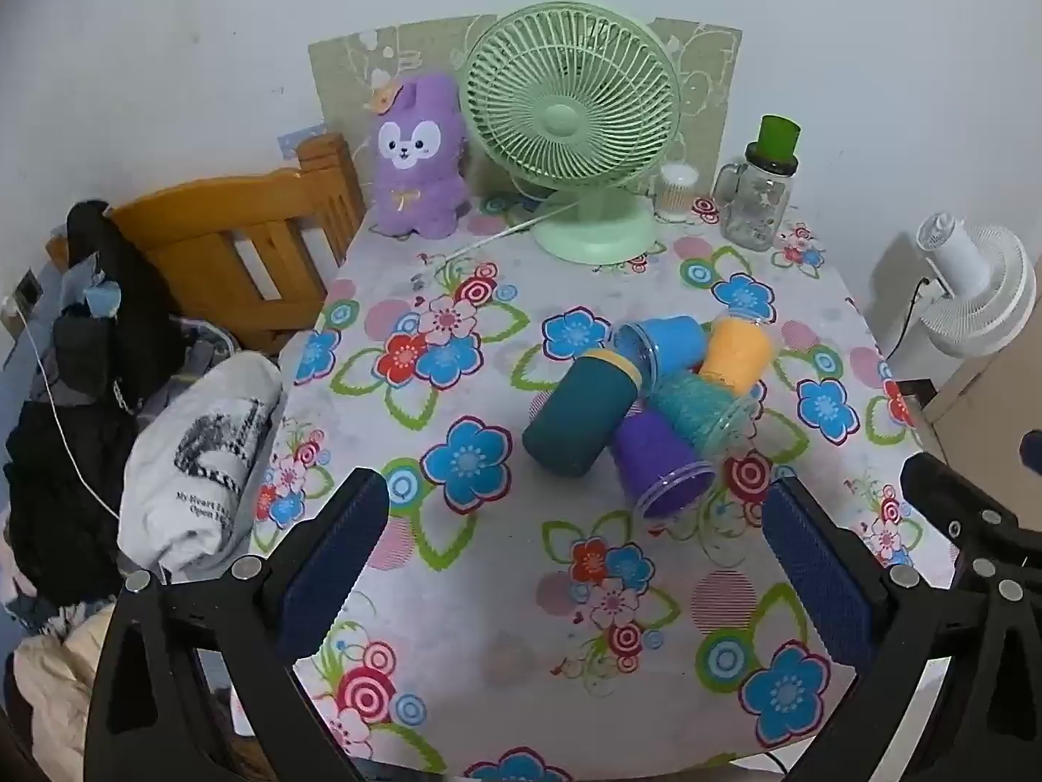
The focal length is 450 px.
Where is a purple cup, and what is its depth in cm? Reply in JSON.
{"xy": [663, 475], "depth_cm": 32.3}
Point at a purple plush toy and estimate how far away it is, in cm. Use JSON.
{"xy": [419, 127], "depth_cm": 51.3}
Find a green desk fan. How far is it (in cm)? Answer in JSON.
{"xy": [569, 91], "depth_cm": 36.0}
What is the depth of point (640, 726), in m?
0.25
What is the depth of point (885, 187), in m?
0.66
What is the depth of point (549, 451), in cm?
36.1
